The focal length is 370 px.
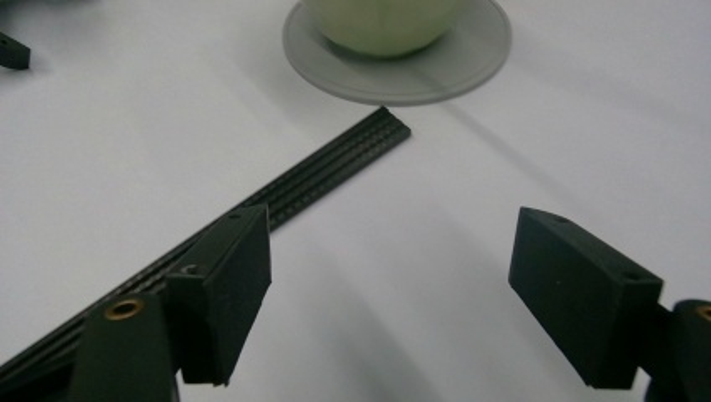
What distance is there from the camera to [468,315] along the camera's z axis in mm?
153

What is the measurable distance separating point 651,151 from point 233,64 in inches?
10.15

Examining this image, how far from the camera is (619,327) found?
0.067m

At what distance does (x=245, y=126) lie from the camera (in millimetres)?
216

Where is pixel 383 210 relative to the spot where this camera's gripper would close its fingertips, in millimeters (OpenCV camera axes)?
(5, -2, 69)

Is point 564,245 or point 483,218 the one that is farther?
point 483,218

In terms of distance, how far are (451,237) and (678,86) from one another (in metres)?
0.183

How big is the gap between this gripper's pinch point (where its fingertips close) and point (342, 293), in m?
0.060

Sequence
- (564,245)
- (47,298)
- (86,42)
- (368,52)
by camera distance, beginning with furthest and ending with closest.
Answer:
(86,42), (368,52), (47,298), (564,245)

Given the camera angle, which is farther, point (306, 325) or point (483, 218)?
point (483, 218)

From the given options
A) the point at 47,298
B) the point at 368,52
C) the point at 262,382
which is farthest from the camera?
the point at 368,52

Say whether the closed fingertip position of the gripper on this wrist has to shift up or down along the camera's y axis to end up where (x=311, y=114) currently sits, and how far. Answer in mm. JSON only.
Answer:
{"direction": "up", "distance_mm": 58}

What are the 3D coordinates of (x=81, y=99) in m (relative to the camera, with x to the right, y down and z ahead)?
(-0.178, -0.066, 0.235)

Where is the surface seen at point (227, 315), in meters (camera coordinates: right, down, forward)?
(-0.025, 0.023, 0.072)

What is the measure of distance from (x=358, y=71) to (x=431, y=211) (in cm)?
10.9

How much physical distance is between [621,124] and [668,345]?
188 millimetres

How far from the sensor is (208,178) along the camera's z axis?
0.643 ft

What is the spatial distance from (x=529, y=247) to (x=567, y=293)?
0.017 metres

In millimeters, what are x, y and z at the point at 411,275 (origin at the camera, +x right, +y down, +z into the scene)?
(25, 33, 163)

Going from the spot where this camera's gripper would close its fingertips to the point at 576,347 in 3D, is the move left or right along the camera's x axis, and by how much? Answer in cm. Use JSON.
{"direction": "right", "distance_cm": 3.8}

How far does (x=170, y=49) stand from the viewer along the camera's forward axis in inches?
10.25

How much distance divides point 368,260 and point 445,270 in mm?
35

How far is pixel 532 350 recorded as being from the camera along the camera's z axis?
5.69 inches

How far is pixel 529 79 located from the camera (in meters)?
0.230

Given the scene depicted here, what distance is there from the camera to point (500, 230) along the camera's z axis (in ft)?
0.569

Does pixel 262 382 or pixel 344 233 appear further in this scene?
pixel 344 233

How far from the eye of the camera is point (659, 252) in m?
0.165
